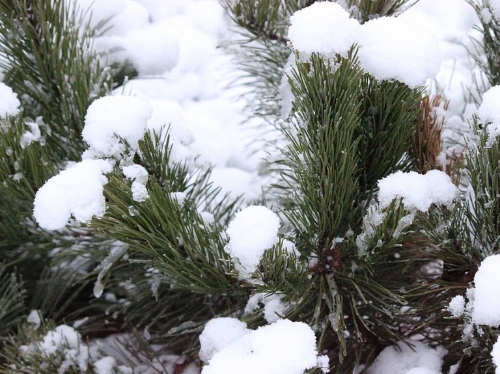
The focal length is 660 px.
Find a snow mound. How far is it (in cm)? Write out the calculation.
Location: (399, 51)
Edge pixels: (360, 36), (439, 66)
Span in pixels = √((439 − 360)² + (66 − 36)²) = 85 px
Actual span ≈ 6.6 cm
Depth = focal length × actual span ÷ span in pixels = 660 × 6.6 ÷ 85 = 51.2 cm
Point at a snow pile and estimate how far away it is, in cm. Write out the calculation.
Location: (72, 195)
Edge pixels: (36, 221), (111, 166)
Span in pixels = √((111 − 36)² + (221 − 166)²) = 93 px
Actual span ≈ 7.1 cm
Depth = focal length × actual span ÷ span in pixels = 660 × 7.1 ÷ 93 = 50.4 cm
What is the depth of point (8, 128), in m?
0.568
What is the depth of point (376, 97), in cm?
54.6
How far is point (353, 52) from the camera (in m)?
0.511
